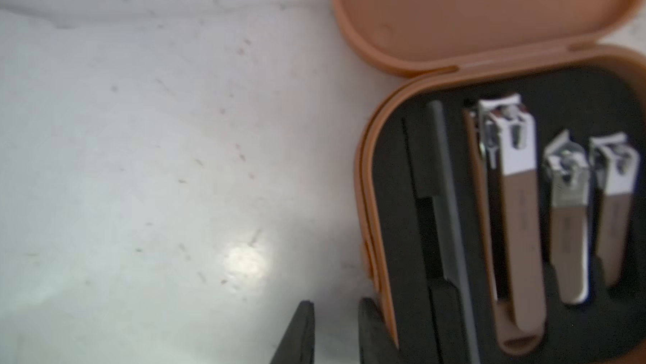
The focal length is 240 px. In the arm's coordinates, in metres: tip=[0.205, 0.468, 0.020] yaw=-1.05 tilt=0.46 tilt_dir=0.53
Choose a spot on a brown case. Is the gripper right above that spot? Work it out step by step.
Brown case: at (451, 25)
Where the gripper would land: (336, 310)
Offset right in the picture ≈ 0.042 m
Offset up in the picture ≈ 0.103 m
Picture right, in the arm's axes = (cos(yaw), sin(yaw)) = (cos(-1.05), sin(-1.05)) = (0.498, -0.867)
Picture up, in the arm's axes = (-sin(yaw), cos(yaw)) = (0.867, 0.498)
Move = offset right × picture right + offset up × picture up = 0.042 × (0.498, -0.867) + 0.103 × (0.867, 0.498) = (0.110, 0.015) m
Target = tip + move = (0.205, 0.468) + (0.110, 0.015) = (0.315, 0.483) m
Length of the move = √(0.110² + 0.015²) = 0.111 m
Lined up (within 0.02 m)? 0.111 ≥ 0.02, so no
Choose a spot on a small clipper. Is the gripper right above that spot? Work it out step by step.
Small clipper: at (614, 158)
Where the gripper would land: (336, 310)
Offset right in the picture ≈ 0.092 m
Offset up in the picture ≈ 0.057 m
Picture right, in the arm's axes = (cos(yaw), sin(yaw)) = (cos(-1.05), sin(-1.05)) = (0.498, -0.867)
Picture up, in the arm's axes = (-sin(yaw), cos(yaw)) = (0.867, 0.498)
Move = offset right × picture right + offset up × picture up = 0.092 × (0.498, -0.867) + 0.057 × (0.867, 0.498) = (0.095, -0.051) m
Target = tip + move = (0.205, 0.468) + (0.095, -0.051) = (0.300, 0.417) m
Length of the move = √(0.095² + (-0.051)²) = 0.108 m
Lined up (within 0.02 m)? 0.108 ≥ 0.02, so no
